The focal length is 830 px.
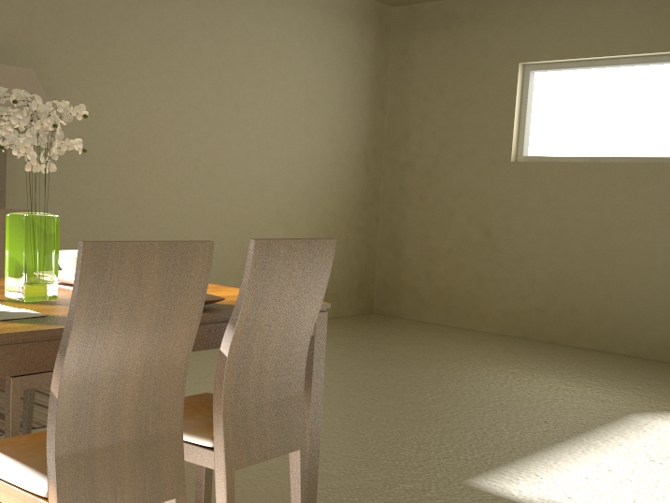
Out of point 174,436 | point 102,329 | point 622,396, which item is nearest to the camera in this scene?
point 102,329

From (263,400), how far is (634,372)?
14.8ft

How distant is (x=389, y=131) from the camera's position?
8.21 metres

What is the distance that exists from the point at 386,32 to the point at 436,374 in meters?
3.88

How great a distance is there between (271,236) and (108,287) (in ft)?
17.7

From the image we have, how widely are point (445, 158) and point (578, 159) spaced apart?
1.23 meters

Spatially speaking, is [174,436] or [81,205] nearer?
[174,436]

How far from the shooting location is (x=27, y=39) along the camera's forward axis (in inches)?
204

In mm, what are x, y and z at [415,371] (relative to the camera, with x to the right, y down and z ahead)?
(541, 812, 5615)

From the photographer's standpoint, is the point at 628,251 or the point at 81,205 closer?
the point at 81,205

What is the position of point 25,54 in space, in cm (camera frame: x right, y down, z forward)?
(-196, -125, 519)

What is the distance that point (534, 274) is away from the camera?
7.28 meters

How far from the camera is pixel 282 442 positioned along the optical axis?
2358 mm

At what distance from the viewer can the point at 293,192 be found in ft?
23.9

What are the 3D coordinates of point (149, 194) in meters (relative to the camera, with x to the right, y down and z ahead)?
(-1.37, -0.42, 6.04)

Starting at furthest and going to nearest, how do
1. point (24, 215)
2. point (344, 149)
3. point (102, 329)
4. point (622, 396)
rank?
point (344, 149)
point (622, 396)
point (24, 215)
point (102, 329)

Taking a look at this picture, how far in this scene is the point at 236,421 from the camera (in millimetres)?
2209

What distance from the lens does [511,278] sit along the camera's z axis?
7.41 metres

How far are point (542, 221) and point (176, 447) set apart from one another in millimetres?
5724

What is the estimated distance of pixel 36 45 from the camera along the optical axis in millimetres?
5245

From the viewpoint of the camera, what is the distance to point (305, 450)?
2.44 meters

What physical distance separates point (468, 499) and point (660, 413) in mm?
2140
